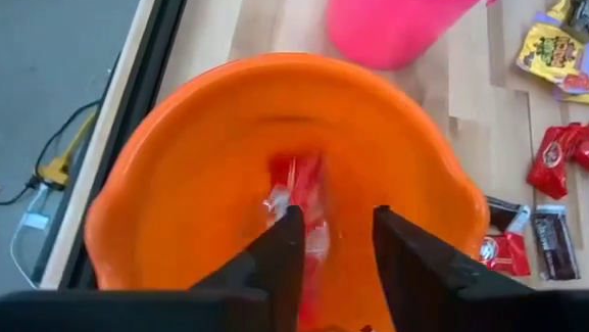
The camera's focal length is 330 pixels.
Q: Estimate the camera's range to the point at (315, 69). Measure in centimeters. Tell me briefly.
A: In camera coordinates, the point at (315, 69) has a depth of 17.0 centimeters.
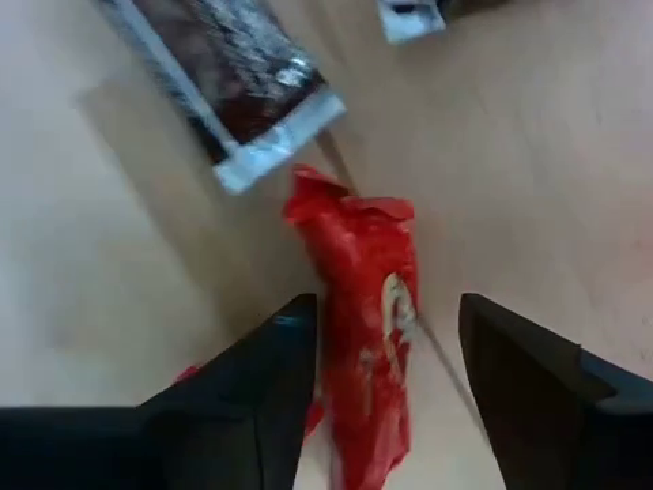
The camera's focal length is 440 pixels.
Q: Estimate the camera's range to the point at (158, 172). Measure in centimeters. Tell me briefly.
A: In camera coordinates, the point at (158, 172) has a depth of 10.9 centimeters.
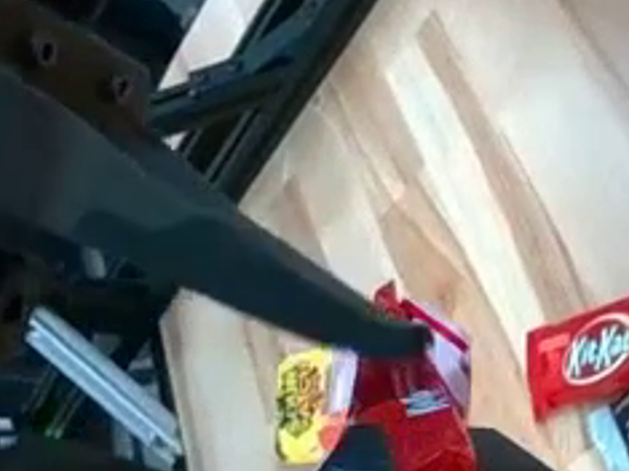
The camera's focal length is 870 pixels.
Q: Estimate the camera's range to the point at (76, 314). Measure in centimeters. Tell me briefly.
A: In camera coordinates, the point at (76, 314) has a depth of 62.9 centimeters.
